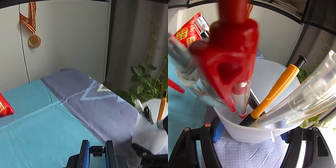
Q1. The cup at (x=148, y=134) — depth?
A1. approximately 20 cm

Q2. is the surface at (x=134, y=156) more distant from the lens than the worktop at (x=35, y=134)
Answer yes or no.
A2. no

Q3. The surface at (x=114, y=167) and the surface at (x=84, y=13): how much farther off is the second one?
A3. approximately 63 cm

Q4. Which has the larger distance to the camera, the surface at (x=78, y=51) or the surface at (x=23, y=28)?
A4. the surface at (x=78, y=51)

